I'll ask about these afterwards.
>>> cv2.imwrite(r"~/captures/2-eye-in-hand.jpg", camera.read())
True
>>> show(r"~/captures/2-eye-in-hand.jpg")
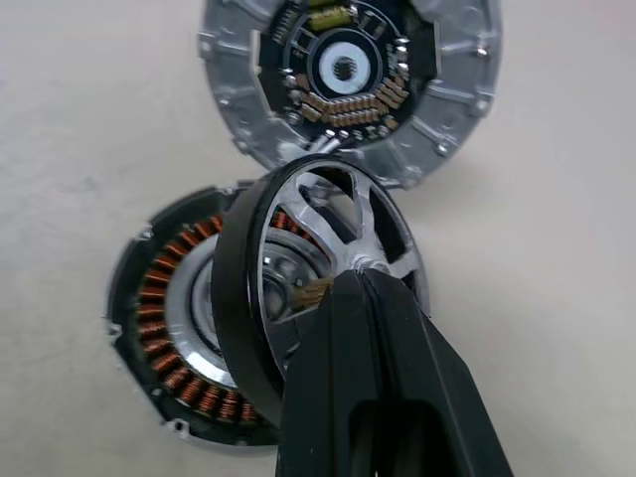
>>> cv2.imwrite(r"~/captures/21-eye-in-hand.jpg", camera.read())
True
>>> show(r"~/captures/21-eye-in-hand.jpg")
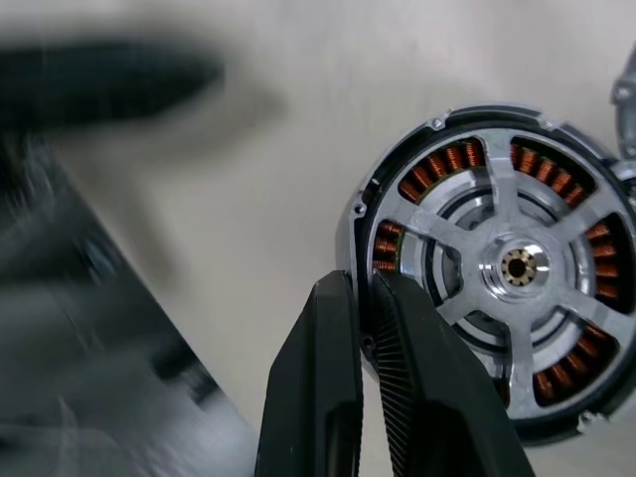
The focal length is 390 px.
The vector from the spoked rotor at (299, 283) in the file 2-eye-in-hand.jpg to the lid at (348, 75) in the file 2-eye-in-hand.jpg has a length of 2.8 inches.
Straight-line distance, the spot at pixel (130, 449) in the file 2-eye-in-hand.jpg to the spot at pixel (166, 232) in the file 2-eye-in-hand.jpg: 2.8 inches.
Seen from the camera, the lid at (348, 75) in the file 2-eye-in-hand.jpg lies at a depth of 5.0 inches.
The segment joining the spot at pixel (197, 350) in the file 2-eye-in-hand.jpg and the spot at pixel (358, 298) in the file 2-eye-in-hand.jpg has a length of 2.6 inches.
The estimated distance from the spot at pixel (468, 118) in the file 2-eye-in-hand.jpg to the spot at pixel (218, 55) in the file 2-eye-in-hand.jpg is 3.3 inches.
